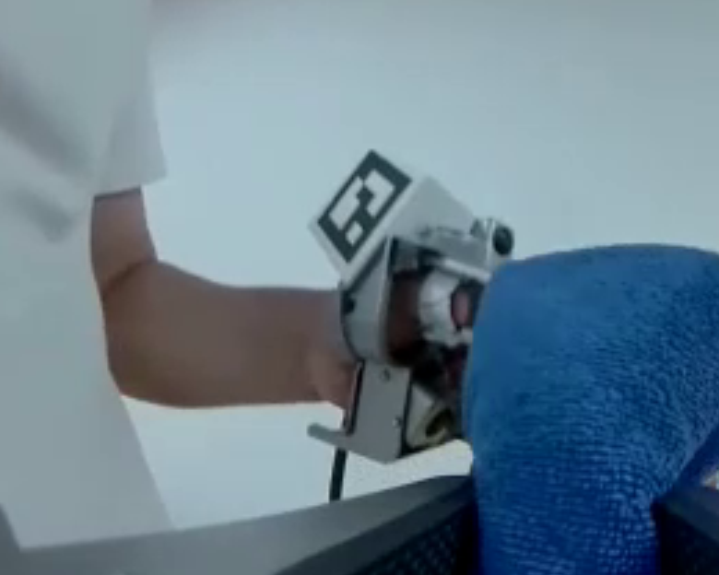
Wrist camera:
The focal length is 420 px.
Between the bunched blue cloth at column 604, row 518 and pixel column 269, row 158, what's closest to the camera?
the bunched blue cloth at column 604, row 518
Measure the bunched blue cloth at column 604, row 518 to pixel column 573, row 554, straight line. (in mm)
around 11 mm
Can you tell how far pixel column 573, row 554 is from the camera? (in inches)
around 2.8 in
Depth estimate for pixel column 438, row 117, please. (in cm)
around 94.9 cm
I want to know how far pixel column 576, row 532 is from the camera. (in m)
around 0.071 m
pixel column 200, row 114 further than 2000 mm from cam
no
